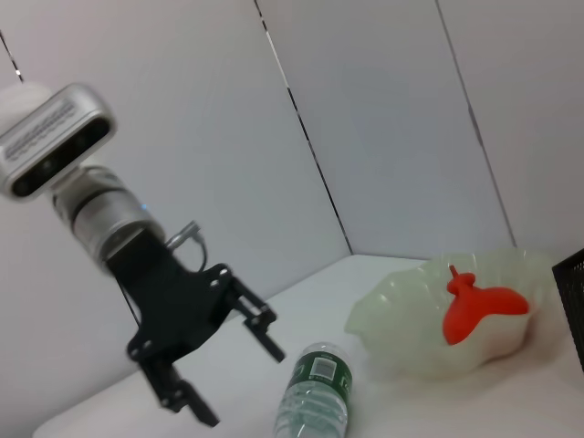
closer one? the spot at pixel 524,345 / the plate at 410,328 The nearer one is the spot at pixel 524,345.
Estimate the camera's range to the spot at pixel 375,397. It's roughly 539 mm from the lens.
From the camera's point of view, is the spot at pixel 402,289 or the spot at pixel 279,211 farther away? The spot at pixel 279,211 is more distant.
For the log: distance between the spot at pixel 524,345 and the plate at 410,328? approx 128 mm
